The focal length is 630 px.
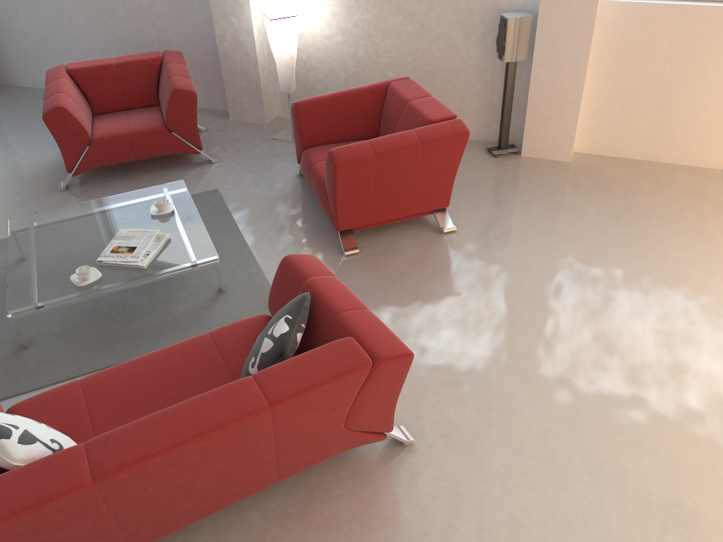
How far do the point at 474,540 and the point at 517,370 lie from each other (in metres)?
1.00

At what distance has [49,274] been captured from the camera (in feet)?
11.9

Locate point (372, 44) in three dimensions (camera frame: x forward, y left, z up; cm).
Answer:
(535, -9, 194)

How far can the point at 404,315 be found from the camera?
3.64 metres

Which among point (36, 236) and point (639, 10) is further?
point (639, 10)

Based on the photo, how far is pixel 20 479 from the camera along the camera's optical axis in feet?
6.42

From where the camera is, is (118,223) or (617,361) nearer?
(617,361)

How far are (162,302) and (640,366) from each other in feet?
8.98

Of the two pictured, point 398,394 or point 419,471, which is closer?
point 398,394

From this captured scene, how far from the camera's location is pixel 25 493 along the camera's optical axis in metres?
1.91

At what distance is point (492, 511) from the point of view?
261cm

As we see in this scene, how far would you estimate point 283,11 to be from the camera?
502 centimetres

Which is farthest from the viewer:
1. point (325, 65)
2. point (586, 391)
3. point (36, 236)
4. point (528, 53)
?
point (325, 65)

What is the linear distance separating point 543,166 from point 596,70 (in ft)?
2.68

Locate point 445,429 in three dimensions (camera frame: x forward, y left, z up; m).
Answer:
(2.97, -0.40, -0.75)

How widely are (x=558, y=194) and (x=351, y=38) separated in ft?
7.29

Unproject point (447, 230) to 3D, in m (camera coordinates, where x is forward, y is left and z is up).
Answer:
(4.31, -0.60, 0.28)

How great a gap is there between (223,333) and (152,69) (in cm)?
336

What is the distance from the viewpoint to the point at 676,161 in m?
5.00

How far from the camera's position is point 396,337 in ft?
8.11

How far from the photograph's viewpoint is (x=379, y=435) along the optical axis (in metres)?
2.76

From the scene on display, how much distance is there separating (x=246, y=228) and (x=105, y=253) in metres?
1.06

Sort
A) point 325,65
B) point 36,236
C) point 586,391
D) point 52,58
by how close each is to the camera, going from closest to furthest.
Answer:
point 586,391
point 36,236
point 325,65
point 52,58
